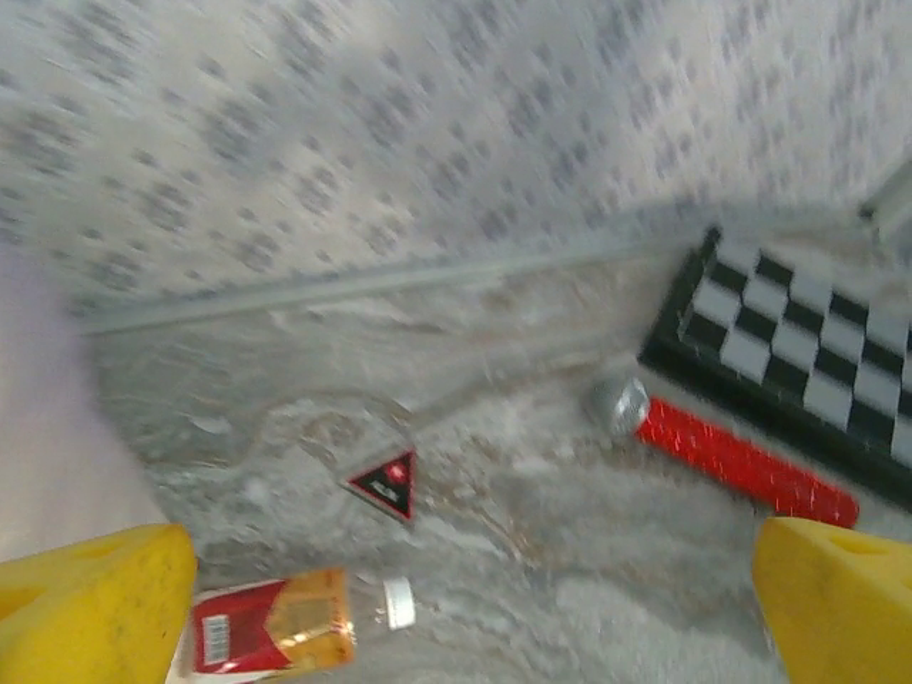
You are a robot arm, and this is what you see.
**Question:** in the picture, is the long red bar @ [741, 463] down or up relative to the bottle @ [278, 624]?
**Answer:** up

**Question:** in this photo, which way does the long red bar @ [741, 463] have to slide to end up at the bottle @ [278, 624]: right or left?
**Answer:** left

